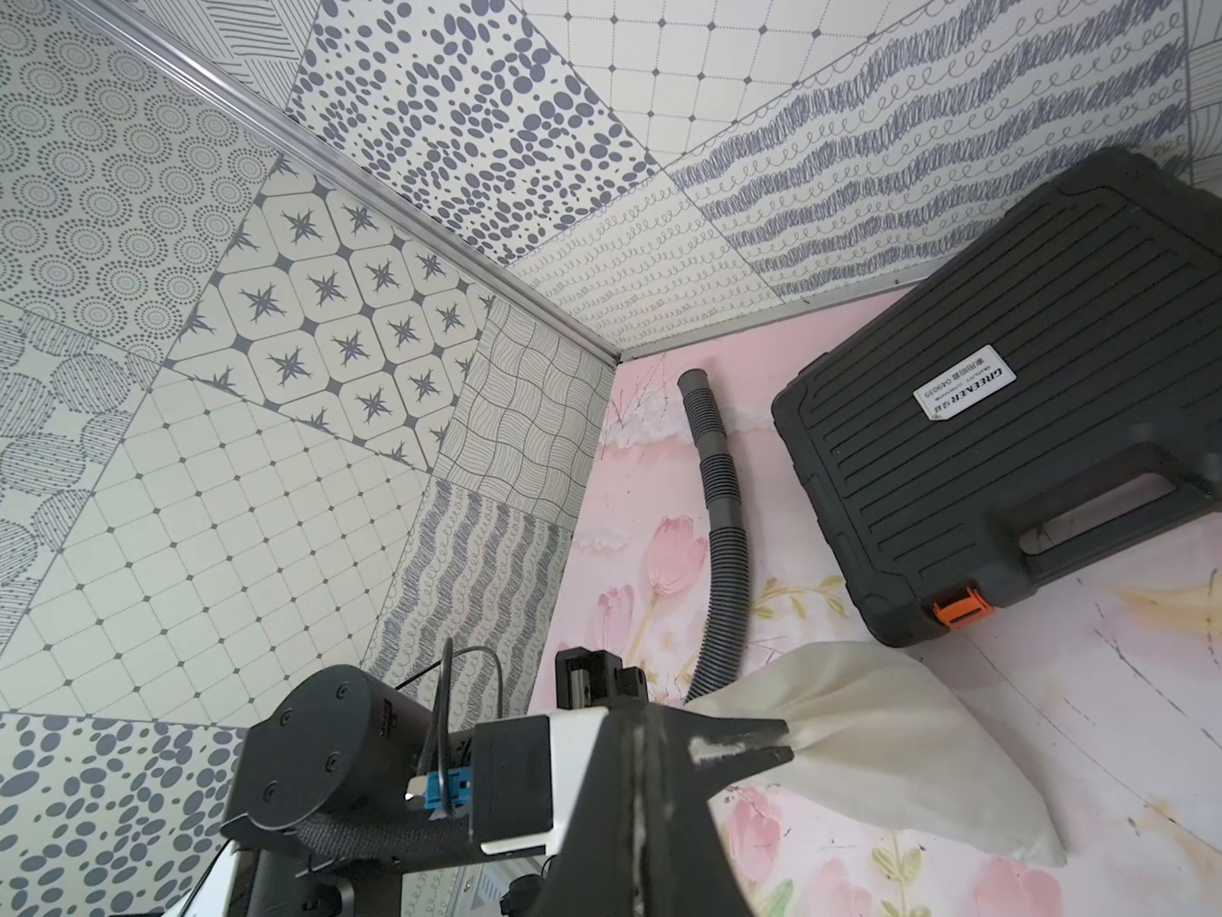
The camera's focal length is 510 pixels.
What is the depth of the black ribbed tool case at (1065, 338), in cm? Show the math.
True span ~ 28.4 cm
Edges: (1010, 210), (1151, 535)
Span in pixels = sqrt((1151 - 1010)**2 + (535 - 210)**2) = 354 px
Depth = focal length * true span / span in pixels = 510 * 28.4 / 354 = 40.9 cm
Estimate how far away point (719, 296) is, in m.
0.789
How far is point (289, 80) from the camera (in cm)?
62.8
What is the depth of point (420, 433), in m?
0.801
